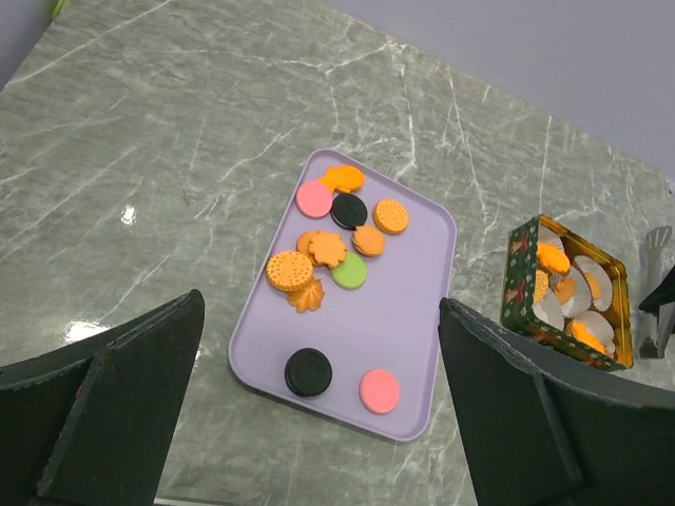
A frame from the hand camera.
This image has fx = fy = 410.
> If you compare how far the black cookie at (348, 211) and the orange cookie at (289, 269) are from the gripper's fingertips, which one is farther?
The black cookie.
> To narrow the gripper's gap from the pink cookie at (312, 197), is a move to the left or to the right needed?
Left.
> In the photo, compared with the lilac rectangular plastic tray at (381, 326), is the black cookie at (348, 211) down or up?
Up.
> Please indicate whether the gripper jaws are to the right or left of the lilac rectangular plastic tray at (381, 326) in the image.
Left.
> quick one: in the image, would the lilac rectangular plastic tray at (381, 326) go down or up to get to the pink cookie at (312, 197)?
Up.
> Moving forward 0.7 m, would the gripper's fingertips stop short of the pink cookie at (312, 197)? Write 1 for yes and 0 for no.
0
